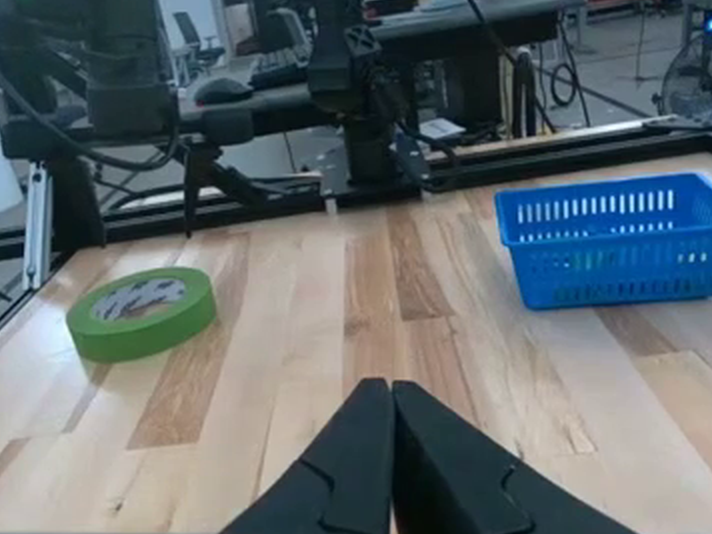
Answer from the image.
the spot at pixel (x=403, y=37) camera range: 108.5 cm
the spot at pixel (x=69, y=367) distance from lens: 49.4 cm
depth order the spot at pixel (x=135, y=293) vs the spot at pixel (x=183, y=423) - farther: The spot at pixel (x=135, y=293)
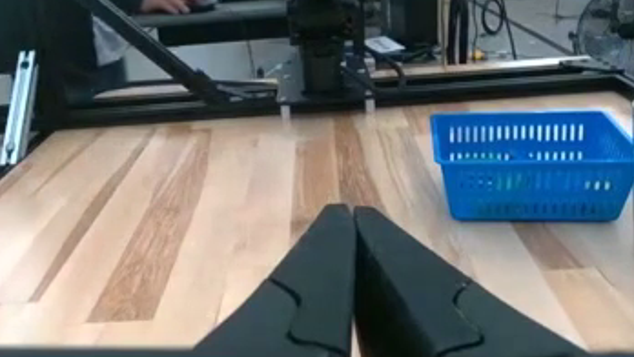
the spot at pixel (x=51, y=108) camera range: 75.6 cm
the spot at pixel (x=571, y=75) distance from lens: 76.3 cm
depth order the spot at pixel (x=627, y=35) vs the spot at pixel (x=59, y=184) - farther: The spot at pixel (x=627, y=35)
